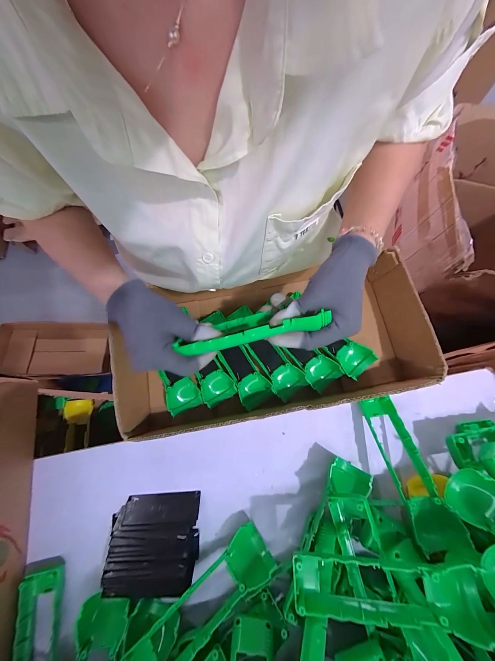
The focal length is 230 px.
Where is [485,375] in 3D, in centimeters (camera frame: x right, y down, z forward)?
(36.3, 6.9, 34.8)

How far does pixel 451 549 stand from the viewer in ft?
0.776

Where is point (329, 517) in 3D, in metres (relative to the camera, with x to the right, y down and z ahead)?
(0.095, 0.216, 0.264)

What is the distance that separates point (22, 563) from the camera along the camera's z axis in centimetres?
26.3

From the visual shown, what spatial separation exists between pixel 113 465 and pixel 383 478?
361 millimetres

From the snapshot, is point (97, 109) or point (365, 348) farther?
point (365, 348)

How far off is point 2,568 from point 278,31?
0.494m

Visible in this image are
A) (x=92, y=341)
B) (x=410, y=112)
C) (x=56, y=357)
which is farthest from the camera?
(x=92, y=341)

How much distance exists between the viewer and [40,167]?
0.209 m

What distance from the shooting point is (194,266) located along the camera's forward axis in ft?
0.803

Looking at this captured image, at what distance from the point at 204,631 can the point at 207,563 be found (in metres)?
0.050

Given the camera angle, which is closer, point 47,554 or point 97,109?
point 97,109

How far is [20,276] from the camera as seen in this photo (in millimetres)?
1102

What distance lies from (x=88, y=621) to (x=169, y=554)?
0.303ft

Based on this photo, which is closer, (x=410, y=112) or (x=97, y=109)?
(x=97, y=109)

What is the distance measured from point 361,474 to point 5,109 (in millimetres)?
456

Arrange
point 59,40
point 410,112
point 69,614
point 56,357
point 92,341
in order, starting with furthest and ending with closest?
point 92,341
point 56,357
point 69,614
point 410,112
point 59,40

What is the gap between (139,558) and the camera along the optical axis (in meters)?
0.261

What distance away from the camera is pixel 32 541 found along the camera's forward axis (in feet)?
0.907

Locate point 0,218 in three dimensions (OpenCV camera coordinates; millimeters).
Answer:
(-1173, -532, 1085)

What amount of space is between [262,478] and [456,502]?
21.9cm

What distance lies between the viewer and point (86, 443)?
1.415ft

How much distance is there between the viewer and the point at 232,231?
0.715ft
